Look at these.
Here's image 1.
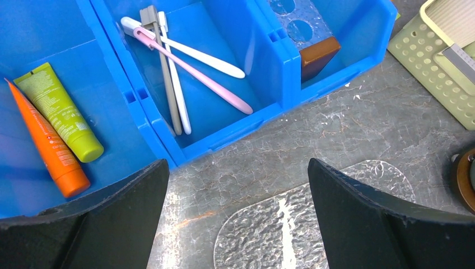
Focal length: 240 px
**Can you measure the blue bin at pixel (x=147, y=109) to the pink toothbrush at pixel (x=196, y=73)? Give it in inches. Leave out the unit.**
5.0

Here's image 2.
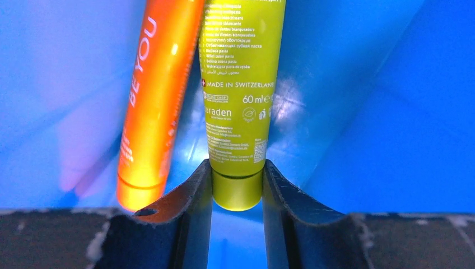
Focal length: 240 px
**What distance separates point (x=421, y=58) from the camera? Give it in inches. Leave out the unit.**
4.6

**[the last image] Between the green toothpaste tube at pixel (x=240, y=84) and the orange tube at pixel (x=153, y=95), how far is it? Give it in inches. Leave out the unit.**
1.6

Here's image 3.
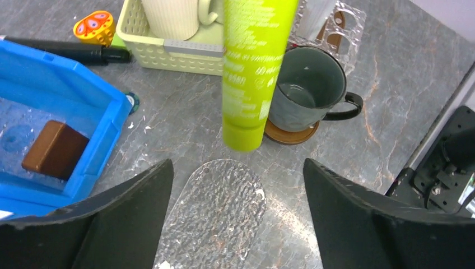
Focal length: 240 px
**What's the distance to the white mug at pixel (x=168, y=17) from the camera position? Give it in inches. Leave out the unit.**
14.1

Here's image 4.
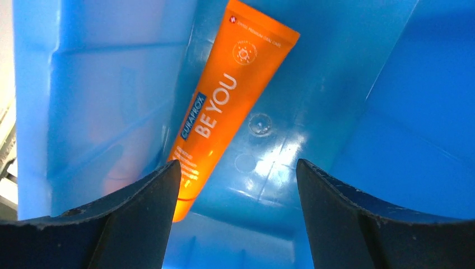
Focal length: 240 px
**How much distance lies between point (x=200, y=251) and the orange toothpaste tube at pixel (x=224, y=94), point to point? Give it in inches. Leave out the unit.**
4.7

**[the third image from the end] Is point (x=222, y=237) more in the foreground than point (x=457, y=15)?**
no

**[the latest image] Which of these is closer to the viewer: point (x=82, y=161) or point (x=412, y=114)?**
point (x=82, y=161)

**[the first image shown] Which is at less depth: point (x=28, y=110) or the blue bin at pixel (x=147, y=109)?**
blue bin at pixel (x=147, y=109)

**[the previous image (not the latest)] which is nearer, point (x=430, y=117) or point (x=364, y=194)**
point (x=364, y=194)

